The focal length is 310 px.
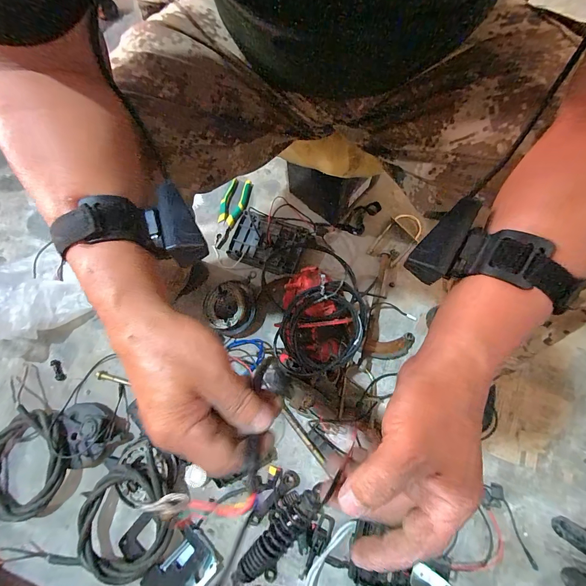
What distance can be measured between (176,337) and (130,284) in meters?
0.049

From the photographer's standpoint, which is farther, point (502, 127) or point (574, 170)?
point (502, 127)

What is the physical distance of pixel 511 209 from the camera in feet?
0.762

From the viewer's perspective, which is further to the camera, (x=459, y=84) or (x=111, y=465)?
(x=111, y=465)

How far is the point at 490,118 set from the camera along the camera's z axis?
0.303 m

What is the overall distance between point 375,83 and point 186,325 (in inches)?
13.83

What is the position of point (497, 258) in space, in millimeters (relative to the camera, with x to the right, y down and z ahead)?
(143, -24, 215)

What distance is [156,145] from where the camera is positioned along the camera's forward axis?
318 millimetres

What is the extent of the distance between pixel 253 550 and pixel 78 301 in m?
0.627

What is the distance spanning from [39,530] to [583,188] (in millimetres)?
964

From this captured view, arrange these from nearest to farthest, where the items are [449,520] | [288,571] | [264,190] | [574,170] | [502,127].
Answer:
[449,520] → [574,170] → [502,127] → [288,571] → [264,190]

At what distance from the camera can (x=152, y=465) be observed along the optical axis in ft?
1.926

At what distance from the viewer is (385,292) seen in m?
0.720

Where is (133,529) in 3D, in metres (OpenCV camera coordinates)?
(-0.317, 0.468, 0.612)

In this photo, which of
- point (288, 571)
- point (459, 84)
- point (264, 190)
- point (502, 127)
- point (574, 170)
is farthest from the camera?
point (264, 190)

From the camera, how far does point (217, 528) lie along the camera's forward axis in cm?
60.4

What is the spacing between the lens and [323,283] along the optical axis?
21.88 inches

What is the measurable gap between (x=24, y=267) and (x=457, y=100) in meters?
0.928

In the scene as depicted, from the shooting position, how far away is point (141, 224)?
243 mm

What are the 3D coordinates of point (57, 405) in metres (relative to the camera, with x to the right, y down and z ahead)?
(-0.521, 0.250, 0.683)

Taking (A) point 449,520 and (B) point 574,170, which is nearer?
(A) point 449,520

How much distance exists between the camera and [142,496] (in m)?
0.597

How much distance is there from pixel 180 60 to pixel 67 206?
0.714 ft
